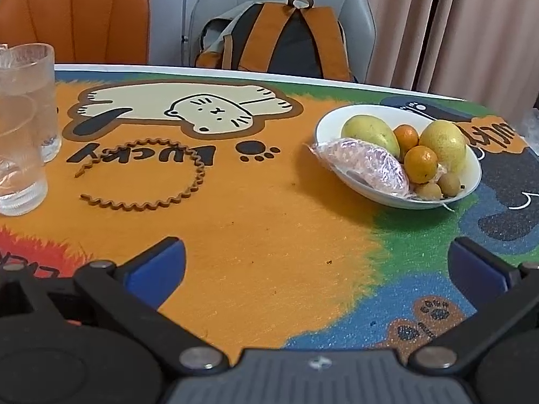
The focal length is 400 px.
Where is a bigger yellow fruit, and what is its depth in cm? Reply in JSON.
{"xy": [441, 134], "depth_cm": 46.6}
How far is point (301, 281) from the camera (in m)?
0.332
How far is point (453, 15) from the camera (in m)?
1.731
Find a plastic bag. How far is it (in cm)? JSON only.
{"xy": [533, 129], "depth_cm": 199.4}
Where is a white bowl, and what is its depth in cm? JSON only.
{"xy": [329, 127], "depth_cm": 49.1}
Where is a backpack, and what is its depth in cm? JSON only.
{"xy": [273, 37], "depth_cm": 90.2}
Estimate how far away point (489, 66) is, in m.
1.921
